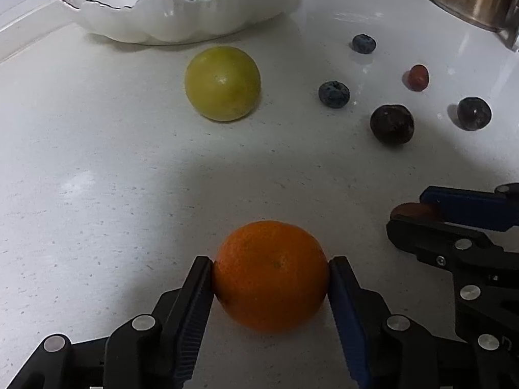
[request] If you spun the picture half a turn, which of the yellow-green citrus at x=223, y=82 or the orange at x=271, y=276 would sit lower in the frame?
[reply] the yellow-green citrus
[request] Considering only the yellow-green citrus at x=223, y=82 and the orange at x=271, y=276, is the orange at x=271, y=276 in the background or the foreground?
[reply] the foreground
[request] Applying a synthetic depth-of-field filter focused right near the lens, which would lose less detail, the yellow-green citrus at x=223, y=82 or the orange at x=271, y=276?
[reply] the orange
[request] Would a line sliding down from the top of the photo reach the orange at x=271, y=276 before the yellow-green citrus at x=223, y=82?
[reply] no
